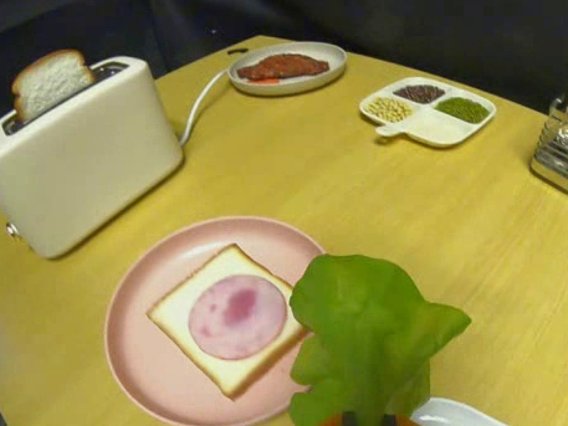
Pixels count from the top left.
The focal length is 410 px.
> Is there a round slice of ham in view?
Yes, a round pink slice of ham is in view.
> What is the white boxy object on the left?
It is a toaster.
> Give me the range from the camera to the pink plate at (142, 363).
About 30.0 cm.
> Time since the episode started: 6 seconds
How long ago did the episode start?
6 seconds ago
> Need depth of the point at (272, 160) from the camera.
About 49.2 cm.
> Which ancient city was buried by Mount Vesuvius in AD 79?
Pompeii
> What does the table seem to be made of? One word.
Wood
> Can you tell if the point at (507, 9) is more than 20 cm away from the camera? Answer yes or no.
Yes.
> Which is further into the scene, the point at (403, 97) or the bread at (198, 294)?
The point at (403, 97).
